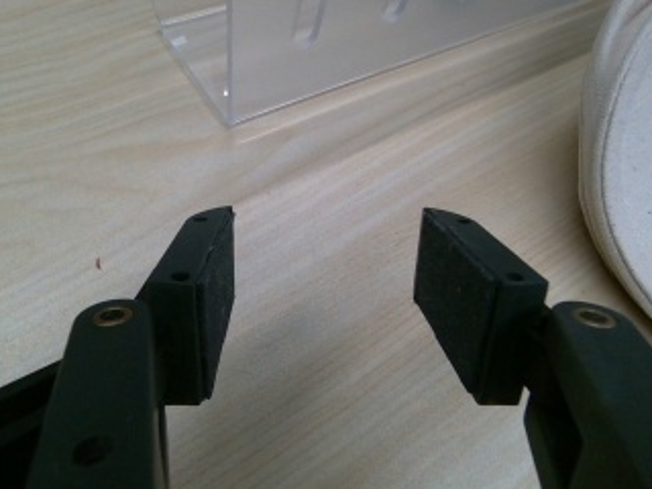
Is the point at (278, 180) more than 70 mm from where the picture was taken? Yes
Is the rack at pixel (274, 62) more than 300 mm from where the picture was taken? No
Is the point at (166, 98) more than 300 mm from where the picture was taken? No
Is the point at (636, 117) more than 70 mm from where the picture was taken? Yes
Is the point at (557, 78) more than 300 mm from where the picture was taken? No
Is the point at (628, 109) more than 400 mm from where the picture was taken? No
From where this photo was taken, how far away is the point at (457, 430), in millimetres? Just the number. 129
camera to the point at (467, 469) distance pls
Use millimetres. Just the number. 124
